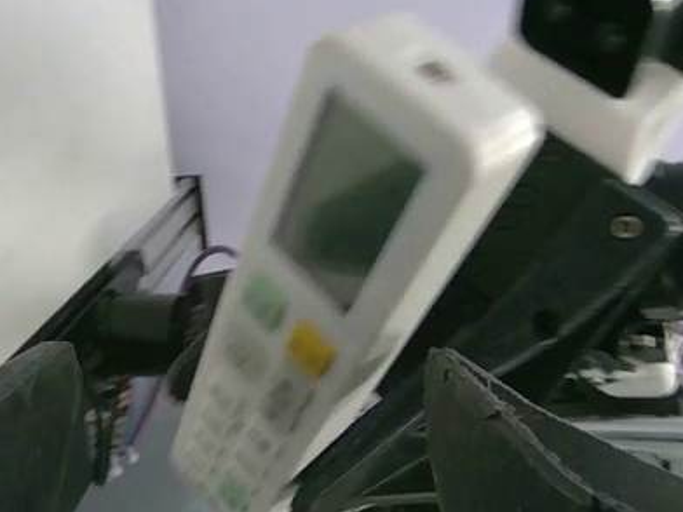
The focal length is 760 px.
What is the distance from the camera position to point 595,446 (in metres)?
0.097

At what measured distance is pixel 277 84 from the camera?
0.771 meters

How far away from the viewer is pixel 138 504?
0.636m

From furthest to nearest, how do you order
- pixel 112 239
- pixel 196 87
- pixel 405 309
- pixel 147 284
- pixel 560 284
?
pixel 196 87
pixel 147 284
pixel 112 239
pixel 560 284
pixel 405 309

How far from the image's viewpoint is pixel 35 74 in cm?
45.9

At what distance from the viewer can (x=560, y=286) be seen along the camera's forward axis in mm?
204

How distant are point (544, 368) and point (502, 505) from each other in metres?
0.121

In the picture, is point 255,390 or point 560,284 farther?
point 560,284

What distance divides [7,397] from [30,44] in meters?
0.402

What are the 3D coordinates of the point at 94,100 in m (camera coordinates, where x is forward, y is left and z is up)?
(0.555, 0.186, 0.117)

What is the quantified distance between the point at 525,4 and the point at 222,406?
0.145m

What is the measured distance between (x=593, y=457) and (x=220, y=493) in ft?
0.427

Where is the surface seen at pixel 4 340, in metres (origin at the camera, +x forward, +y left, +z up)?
(0.418, 0.195, -0.049)

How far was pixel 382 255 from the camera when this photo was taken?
124 millimetres

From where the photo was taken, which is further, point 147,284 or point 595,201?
point 147,284

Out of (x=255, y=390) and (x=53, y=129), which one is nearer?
(x=255, y=390)

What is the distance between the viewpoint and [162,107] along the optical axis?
0.715 m

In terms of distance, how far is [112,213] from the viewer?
584 millimetres

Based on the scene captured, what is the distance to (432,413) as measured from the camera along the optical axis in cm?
14.2

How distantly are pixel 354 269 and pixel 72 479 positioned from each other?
1.430 ft

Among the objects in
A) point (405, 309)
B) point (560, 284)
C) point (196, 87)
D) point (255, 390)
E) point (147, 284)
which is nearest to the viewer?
point (405, 309)

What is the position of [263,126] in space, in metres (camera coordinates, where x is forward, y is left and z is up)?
(0.790, 0.082, 0.136)

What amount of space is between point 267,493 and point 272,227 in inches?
2.99
